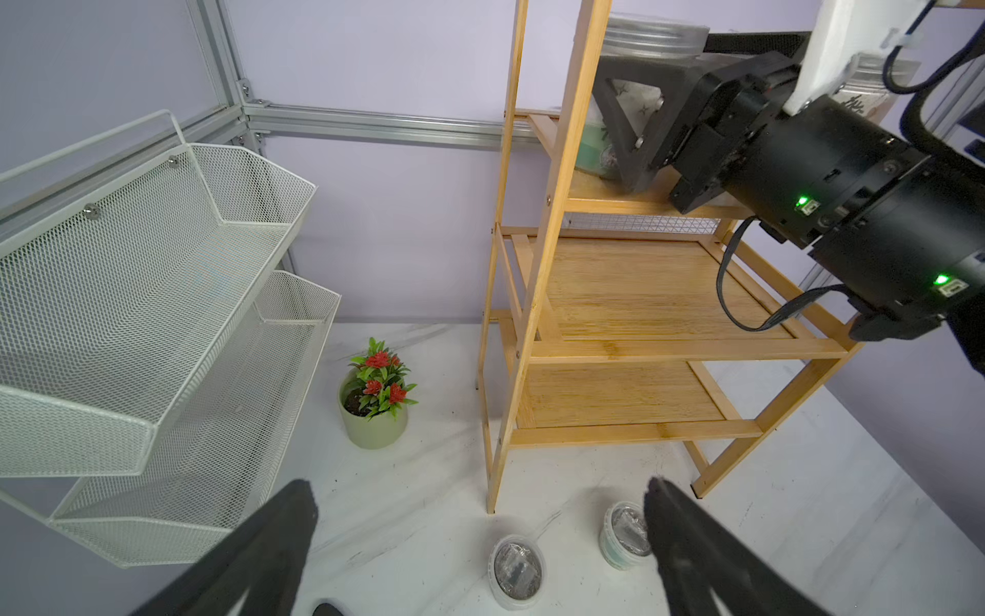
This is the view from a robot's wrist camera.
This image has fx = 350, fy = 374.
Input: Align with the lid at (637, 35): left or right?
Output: right
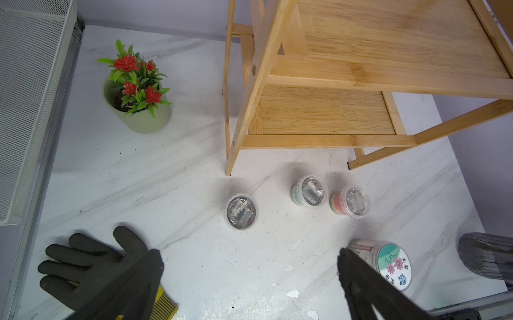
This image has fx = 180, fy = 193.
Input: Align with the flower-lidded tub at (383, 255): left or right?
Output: right
